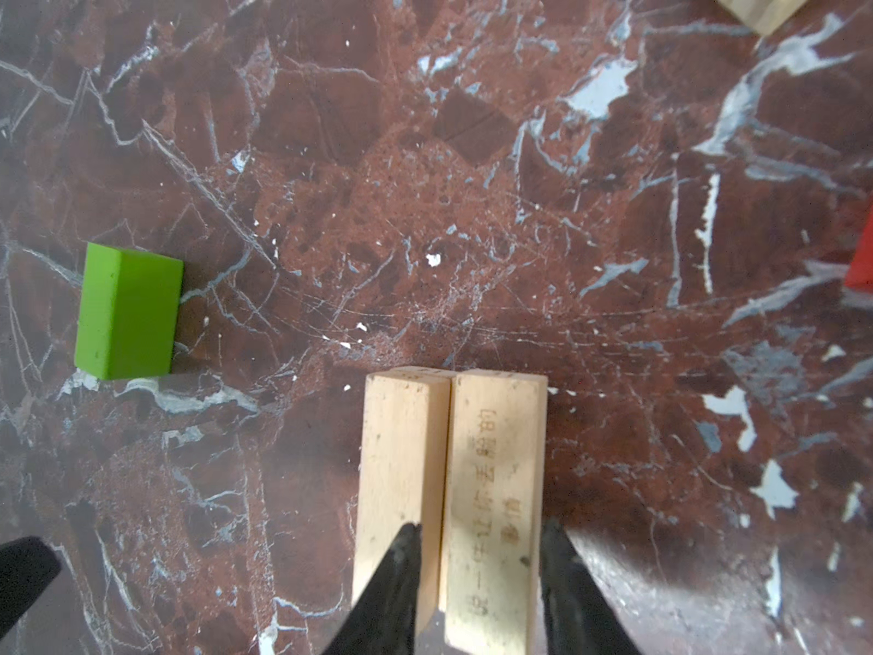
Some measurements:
1. Sweeping the lime-green bar away from the pale block at (x=498, y=401) means moving it which way in the image, right or left?
left
2. If you push the lime-green bar toward the centre of the photo, on which side of it are you, left or right?
left
3. If the photo is rotated 90 degrees clockwise, which ends up farther right: the pale block at (x=498, y=401) or the lime-green bar?
the lime-green bar
